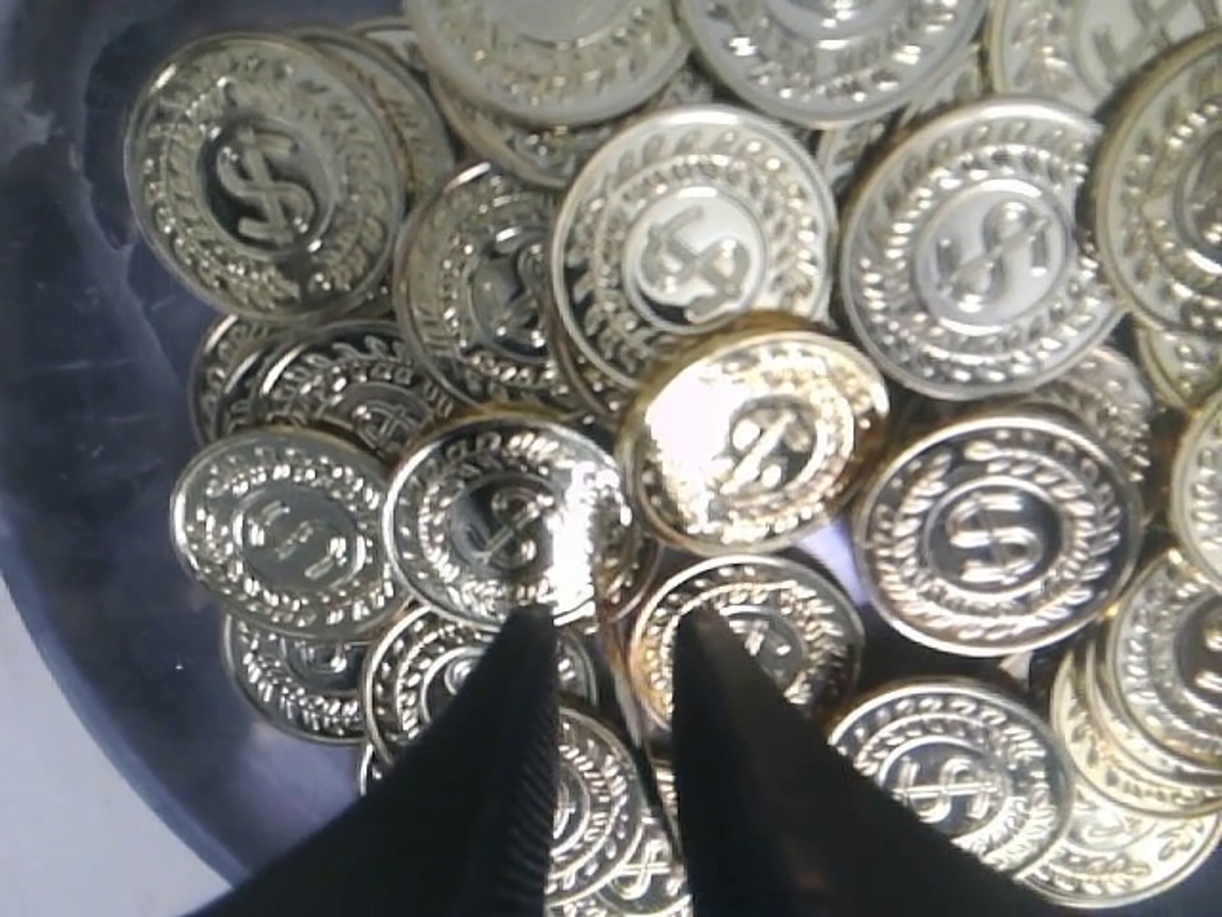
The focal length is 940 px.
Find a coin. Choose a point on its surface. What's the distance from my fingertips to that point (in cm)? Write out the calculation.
Where the fingertips would meet: at (620, 685), depth: about 12.0 cm
Coin: at (264, 190), depth: about 11.4 cm
Ahead = object depth - fingertip depth = 11.4 - 12.0 = -0.6 cm
Right of the fingertips: about -4.3 cm
Down from the fingertips: about -6.2 cm
Distance = sqrt(ahead^2 + right^2 + down^2) = sqrt((-0.6)^2 + (-4.3)^2 + (-6.2)^2) = 7.6 cm
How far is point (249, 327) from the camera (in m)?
0.121
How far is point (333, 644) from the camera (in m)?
0.135
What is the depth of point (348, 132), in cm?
11.1
